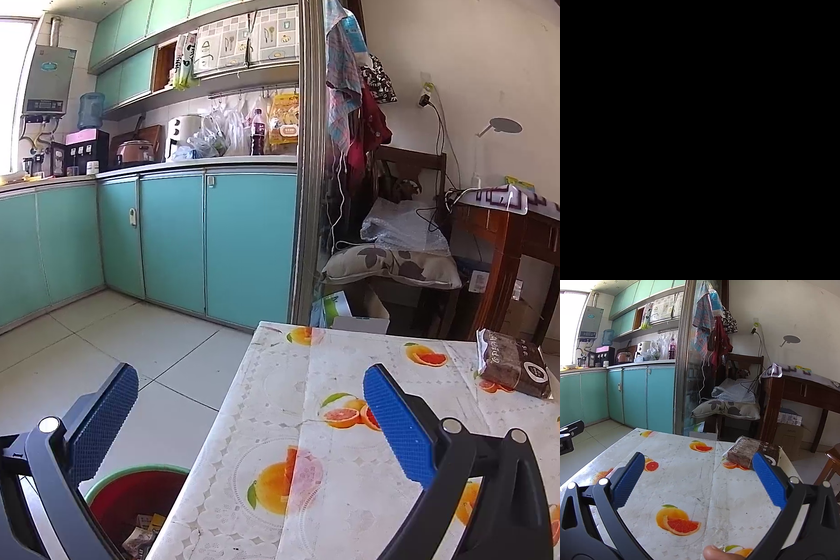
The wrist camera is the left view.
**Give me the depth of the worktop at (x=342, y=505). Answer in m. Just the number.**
0.160

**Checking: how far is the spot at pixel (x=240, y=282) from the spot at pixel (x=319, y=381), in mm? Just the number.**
870

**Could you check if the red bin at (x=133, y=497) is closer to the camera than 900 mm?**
yep

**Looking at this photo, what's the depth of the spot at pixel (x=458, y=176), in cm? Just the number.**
113.3

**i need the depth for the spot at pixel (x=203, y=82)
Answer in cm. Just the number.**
126.5

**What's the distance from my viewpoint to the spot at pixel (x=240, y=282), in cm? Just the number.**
114.9

